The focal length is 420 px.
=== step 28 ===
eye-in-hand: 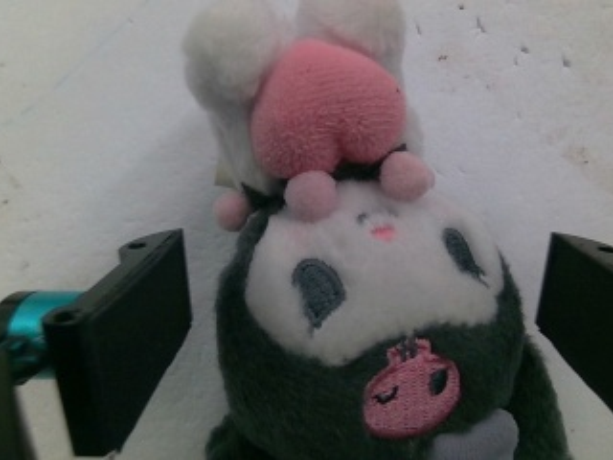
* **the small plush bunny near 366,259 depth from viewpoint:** 2.9 inches
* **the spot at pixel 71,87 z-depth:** 5.4 inches
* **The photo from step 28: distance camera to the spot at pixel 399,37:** 3.2 inches
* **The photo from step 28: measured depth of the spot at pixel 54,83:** 5.4 inches
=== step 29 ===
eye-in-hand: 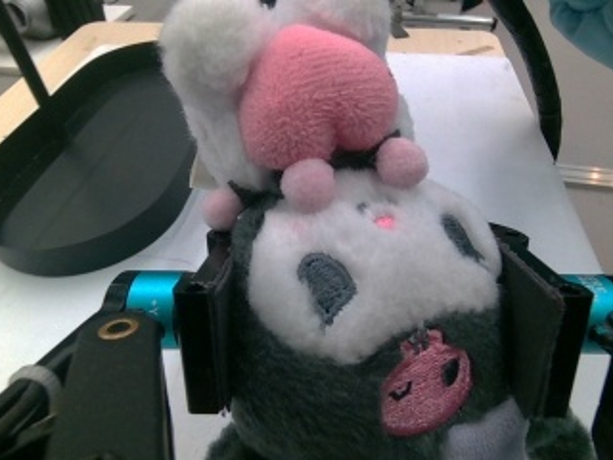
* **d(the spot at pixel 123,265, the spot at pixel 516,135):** 13.8 inches
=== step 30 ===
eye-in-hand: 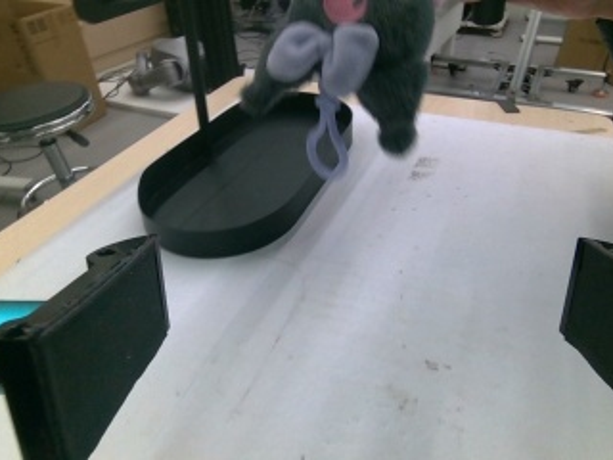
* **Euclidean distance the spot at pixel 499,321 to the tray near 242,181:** 10.9 inches
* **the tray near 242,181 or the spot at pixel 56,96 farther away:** The spot at pixel 56,96
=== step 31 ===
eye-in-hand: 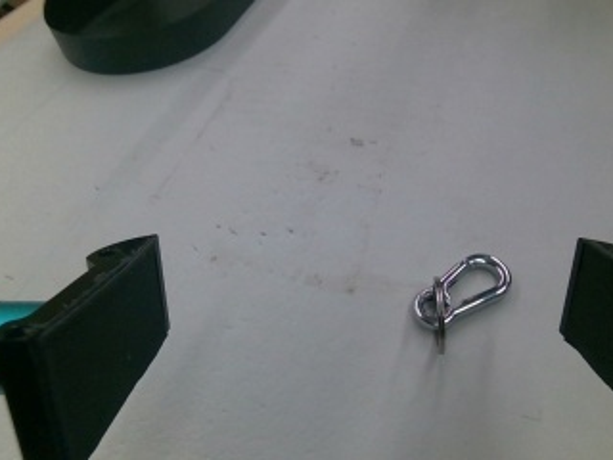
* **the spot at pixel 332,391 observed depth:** 6.5 inches
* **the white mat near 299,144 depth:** 10.0 inches
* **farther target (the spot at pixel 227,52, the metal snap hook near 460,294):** The spot at pixel 227,52
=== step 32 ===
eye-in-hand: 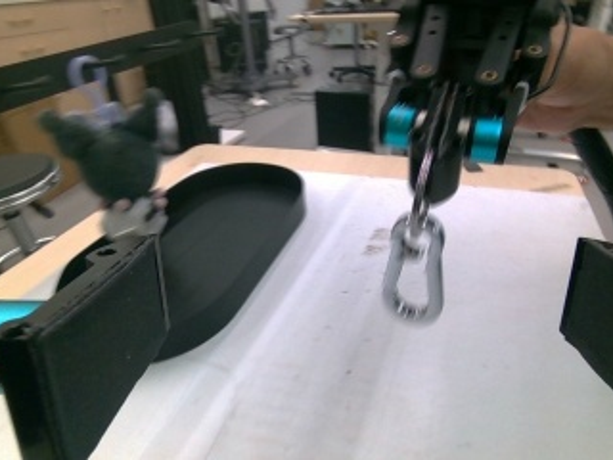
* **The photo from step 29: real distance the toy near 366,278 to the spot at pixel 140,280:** 1.9 inches
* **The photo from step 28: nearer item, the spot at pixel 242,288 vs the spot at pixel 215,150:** The spot at pixel 242,288
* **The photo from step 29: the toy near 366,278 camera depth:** 2.3 inches
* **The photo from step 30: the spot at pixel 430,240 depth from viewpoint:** 13.8 inches
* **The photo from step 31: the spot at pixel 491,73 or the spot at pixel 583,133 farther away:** The spot at pixel 491,73
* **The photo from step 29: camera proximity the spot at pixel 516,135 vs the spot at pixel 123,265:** The spot at pixel 123,265
